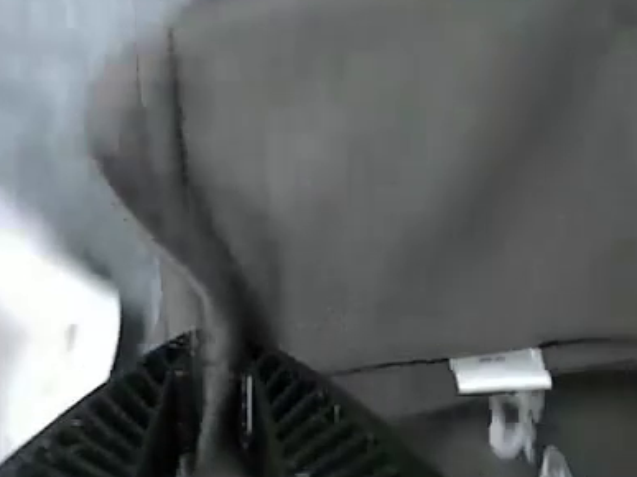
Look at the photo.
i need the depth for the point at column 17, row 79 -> approx. 15.4 cm
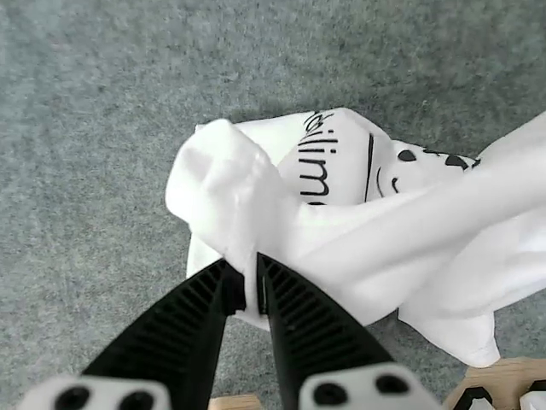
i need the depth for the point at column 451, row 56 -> approx. 24.3 cm
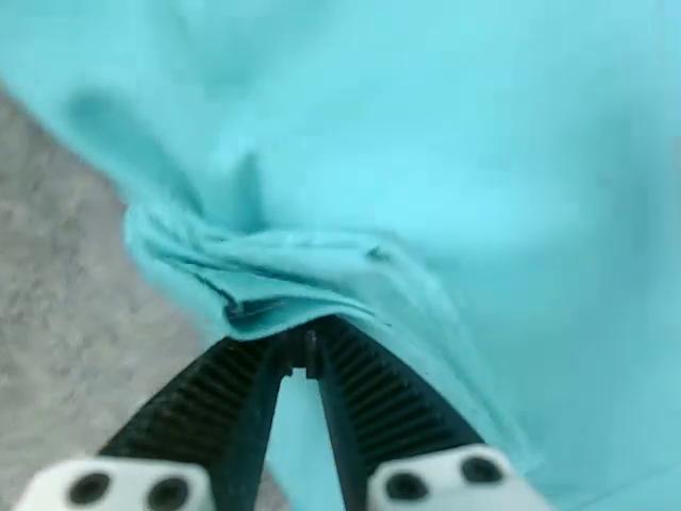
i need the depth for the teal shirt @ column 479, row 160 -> approx. 12.2 cm
